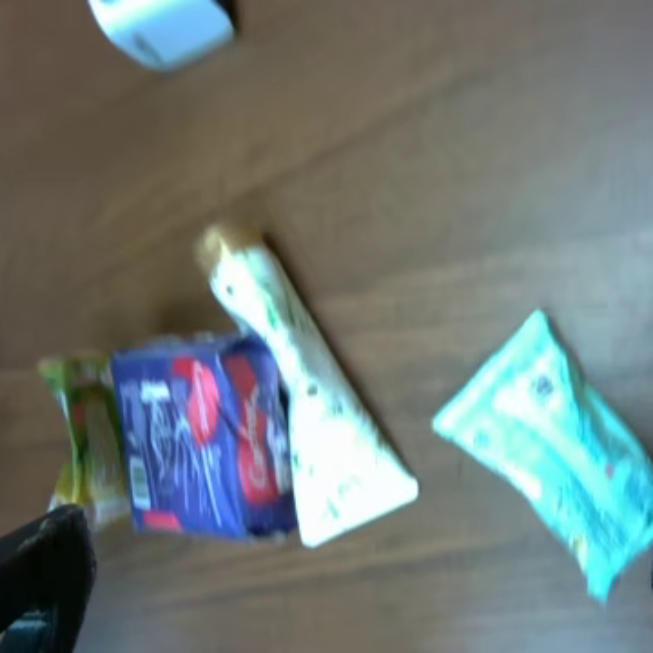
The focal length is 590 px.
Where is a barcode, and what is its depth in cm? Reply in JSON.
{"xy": [140, 487], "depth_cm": 39.8}
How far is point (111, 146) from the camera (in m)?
0.504
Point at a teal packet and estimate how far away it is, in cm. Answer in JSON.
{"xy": [526, 418], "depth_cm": 31.4}
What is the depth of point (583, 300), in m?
0.328
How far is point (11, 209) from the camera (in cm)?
56.4
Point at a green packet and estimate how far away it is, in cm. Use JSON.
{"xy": [91, 481], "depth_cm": 43.5}
